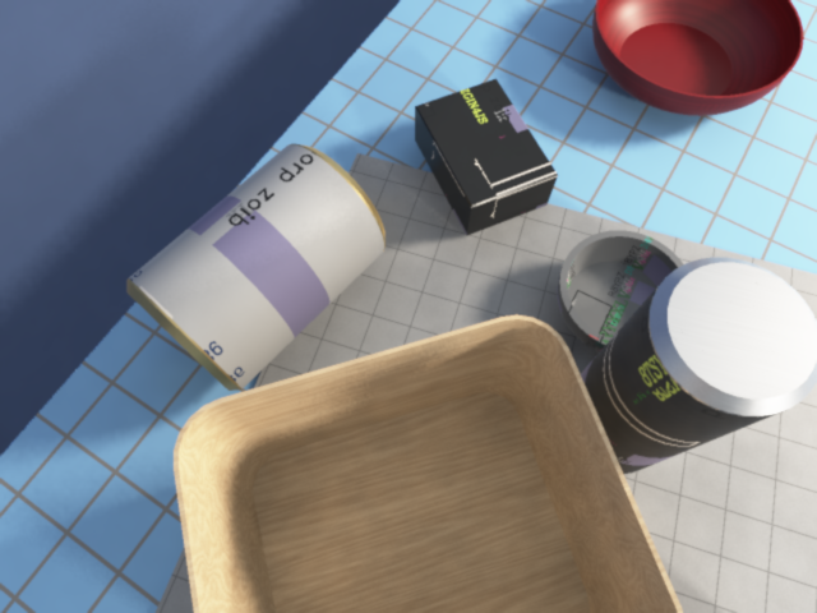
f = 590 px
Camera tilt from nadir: 23°
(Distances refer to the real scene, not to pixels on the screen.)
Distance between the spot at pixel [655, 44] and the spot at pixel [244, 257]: 0.32 meters
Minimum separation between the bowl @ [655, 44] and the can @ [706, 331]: 0.17 meters
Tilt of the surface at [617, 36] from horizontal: 31°
